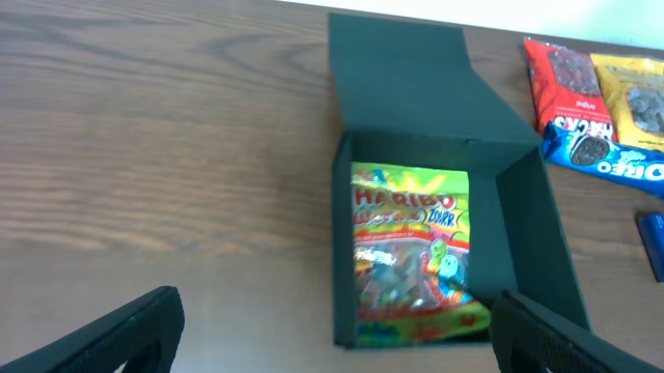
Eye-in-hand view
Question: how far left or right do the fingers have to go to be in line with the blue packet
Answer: Estimate: 32.8 centimeters right.

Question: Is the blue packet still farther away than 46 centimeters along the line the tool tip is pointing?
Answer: No

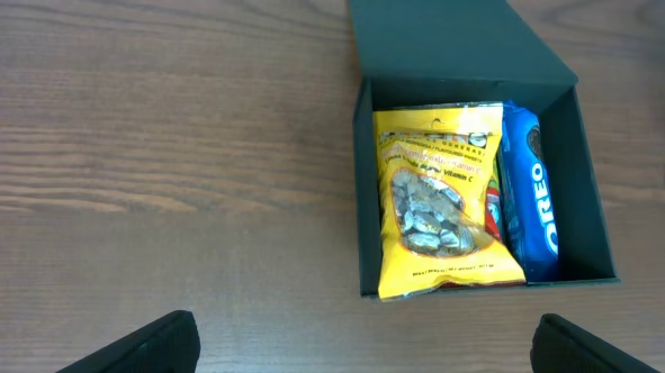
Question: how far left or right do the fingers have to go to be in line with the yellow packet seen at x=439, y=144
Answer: Estimate: 6.2 centimeters right.

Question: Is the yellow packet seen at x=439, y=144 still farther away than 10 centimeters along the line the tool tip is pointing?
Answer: Yes

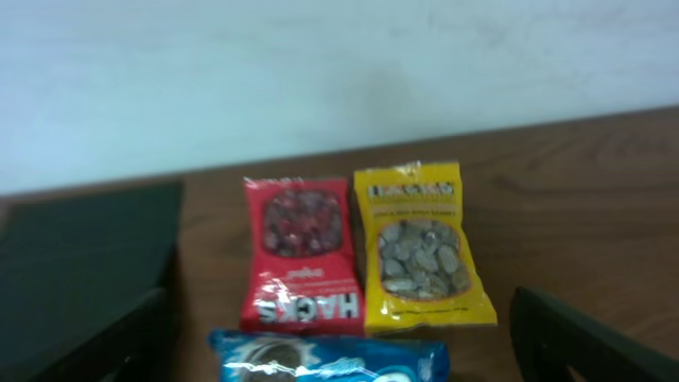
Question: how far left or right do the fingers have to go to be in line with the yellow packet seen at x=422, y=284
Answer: Estimate: 7.4 centimeters right.

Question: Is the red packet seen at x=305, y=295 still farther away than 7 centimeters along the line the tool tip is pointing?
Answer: Yes

